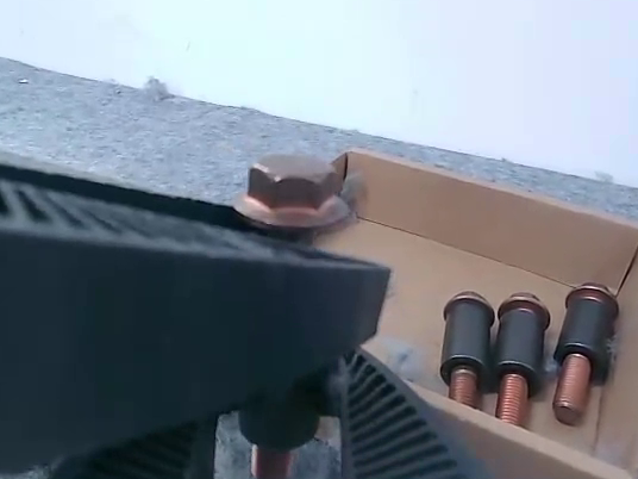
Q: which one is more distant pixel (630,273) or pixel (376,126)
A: Pixel (376,126).
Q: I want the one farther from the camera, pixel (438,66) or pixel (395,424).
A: Pixel (438,66).
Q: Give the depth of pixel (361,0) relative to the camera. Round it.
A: ~15 inches.
